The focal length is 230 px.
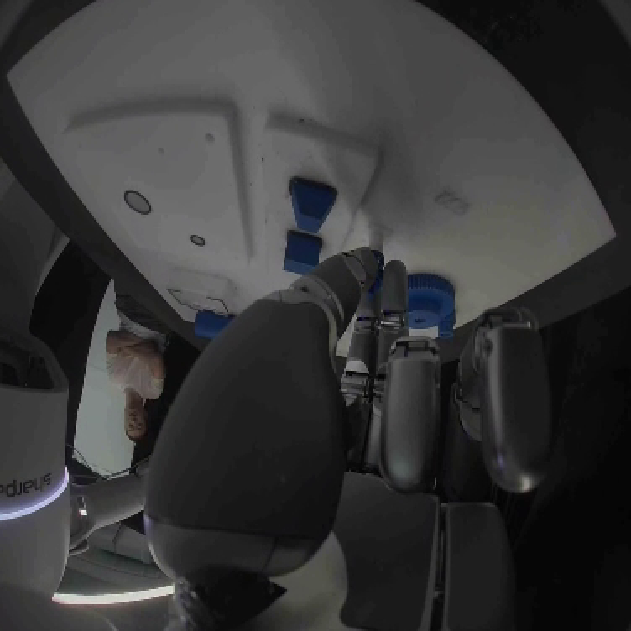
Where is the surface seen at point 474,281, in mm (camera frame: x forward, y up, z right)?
(145, 23, 118)

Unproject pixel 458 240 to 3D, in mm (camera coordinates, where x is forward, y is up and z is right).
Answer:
(120, 38, 87)

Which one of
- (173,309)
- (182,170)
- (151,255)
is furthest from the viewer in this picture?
(173,309)

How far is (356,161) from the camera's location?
9.1 cm

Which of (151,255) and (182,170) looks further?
(151,255)

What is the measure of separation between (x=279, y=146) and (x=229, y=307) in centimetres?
17.9

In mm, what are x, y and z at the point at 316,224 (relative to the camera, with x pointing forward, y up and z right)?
(104, 34, 0)

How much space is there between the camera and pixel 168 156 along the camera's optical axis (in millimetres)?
93

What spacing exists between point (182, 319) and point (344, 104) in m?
0.433

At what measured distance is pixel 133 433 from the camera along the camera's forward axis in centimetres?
109.4

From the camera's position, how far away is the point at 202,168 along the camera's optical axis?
101 millimetres

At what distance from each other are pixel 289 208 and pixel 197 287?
14.2cm

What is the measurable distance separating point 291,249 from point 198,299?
14.8 centimetres

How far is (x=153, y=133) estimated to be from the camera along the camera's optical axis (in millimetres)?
81

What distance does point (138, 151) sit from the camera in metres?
0.088

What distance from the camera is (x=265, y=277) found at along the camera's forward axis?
20.6 centimetres

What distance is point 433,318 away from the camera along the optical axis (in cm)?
16.5

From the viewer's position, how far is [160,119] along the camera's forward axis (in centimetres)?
7.6

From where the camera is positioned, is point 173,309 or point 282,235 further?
point 173,309

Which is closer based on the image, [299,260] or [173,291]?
[299,260]

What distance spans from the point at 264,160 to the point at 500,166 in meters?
0.110

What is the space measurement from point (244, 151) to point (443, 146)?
9.4 cm

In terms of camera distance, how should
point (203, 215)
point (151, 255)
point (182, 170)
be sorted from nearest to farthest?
1. point (182, 170)
2. point (203, 215)
3. point (151, 255)
